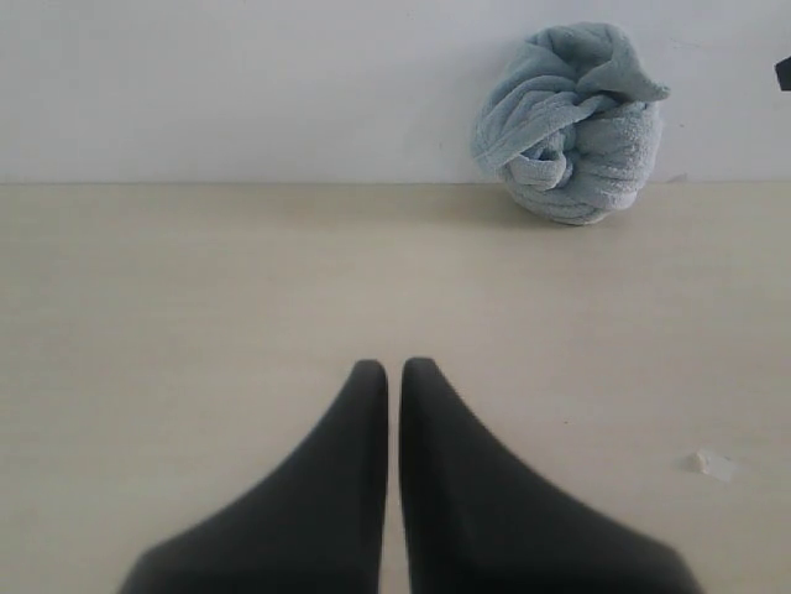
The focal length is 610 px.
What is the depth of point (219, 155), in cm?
67.4
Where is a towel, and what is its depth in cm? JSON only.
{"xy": [570, 124], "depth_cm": 54.2}
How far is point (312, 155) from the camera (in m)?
0.677
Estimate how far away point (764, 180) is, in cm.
71.5
